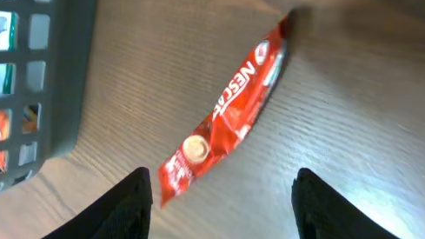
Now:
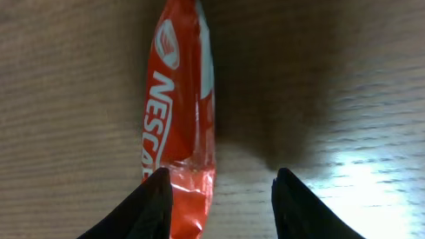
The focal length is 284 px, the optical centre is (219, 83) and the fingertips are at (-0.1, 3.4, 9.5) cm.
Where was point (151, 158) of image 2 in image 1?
[223, 102]
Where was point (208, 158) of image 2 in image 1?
[250, 117]
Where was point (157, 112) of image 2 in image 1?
[239, 81]
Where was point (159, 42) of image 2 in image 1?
[258, 48]
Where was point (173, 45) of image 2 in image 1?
[264, 53]
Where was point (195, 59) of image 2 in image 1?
[269, 66]
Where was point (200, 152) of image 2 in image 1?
[247, 113]
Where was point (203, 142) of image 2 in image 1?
[252, 108]
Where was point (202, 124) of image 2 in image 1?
[257, 98]
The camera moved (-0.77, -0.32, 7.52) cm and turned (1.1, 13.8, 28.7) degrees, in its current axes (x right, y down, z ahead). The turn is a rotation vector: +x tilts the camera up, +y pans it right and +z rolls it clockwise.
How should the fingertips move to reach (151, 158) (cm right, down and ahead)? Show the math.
In image 1: (223, 102)
Lens distortion: small
With the camera's turn undone = (223, 102) rotated by (-1.1, -13.8, -28.7) degrees = (167, 120)
Disparity in y = 120 − 158 = -38 px
Pixels from centre = 120 − 83 = 37 px
Depth = (focal length × move down − pixels from centre × move ahead) / disparity = (284 × (-0.32) − 37 × 7.52) / (-38) = (-90.88 − 278.24) / (-38) = -369.12 / (-38) = 9.7 cm
Right of the camera = (x − centre x) × depth / focal length = (151 − 219) × 9.7 / 284 = -2.3 cm
Down from the camera = (y − centre y) × depth / focal length = (158 − 83) × 9.7 / 284 = 2.6 cm
Offset = (right, down, depth) − fingertips = (-2.3, 2.6, 9.7) − (-0.1, 3.4, 9.5) = (-2.2, -0.8, 0.2) cm
If I closed now, would that point be between the fingertips? maybe
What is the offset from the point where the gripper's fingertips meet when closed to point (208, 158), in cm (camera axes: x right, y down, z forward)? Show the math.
In image 1: (250, 117)
Lens distortion: small
With the camera's turn undone = (250, 117) rotated by (-1.1, -13.8, -28.7) degrees = (198, 120)
Disparity in y = 120 − 158 = -38 px
Pixels from centre = 120 − 83 = 37 px
Depth = (focal length × move down − pixels from centre × move ahead) / disparity = (284 × (-0.32) − 37 × 7.52) / (-38) = (-90.88 − 278.24) / (-38) = -369.12 / (-38) = 9.7 cm
Right of the camera = (x − centre x) × depth / focal length = (208 − 219) × 9.7 / 284 = -0.4 cm
Down from the camera = (y − centre y) × depth / focal length = (158 − 83) × 9.7 / 284 = 2.6 cm
Offset = (right, down, depth) − fingertips = (-0.4, 2.6, 9.7) − (-0.1, 3.4, 9.5) = (-0.3, -0.8, 0.2) cm
If I closed now, would that point be between the fingertips? maybe
